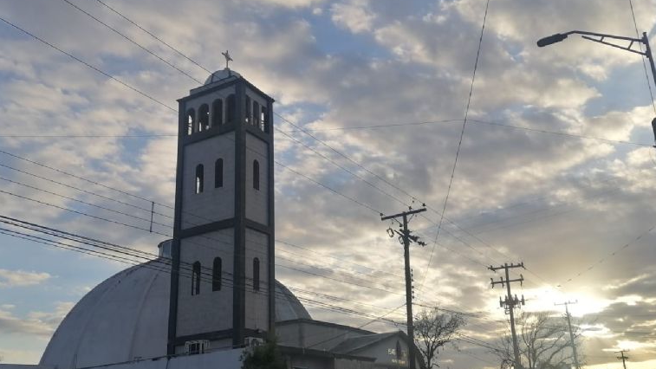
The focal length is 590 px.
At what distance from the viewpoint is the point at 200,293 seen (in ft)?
106

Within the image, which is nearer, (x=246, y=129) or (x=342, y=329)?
(x=246, y=129)

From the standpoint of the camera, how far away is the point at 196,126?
37.3 meters

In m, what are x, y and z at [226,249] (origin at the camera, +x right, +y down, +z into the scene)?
(-5.44, 3.48, 32.21)

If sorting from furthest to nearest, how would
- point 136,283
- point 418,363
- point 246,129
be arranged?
point 418,363
point 136,283
point 246,129

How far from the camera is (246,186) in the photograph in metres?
33.4

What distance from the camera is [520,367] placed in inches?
1756

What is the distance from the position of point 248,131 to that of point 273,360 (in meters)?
16.8

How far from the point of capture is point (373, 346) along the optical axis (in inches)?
1708

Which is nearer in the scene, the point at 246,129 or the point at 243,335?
the point at 243,335

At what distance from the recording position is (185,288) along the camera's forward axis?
3317 cm

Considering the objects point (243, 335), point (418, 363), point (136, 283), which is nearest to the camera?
point (243, 335)

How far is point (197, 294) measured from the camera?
3257cm

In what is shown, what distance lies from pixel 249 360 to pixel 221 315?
377 inches

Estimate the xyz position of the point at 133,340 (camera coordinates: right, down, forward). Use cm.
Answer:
(-1213, 980, 3768)

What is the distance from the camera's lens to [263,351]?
21716 millimetres

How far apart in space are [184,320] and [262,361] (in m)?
12.2

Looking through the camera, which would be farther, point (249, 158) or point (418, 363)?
point (418, 363)

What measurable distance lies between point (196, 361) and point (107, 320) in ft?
64.6

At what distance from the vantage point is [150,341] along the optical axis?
3750 cm

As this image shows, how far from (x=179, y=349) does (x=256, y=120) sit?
13945 mm

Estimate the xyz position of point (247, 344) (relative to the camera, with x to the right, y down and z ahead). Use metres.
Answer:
(-3.09, 6.15, 22.93)

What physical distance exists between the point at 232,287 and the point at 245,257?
5.85ft
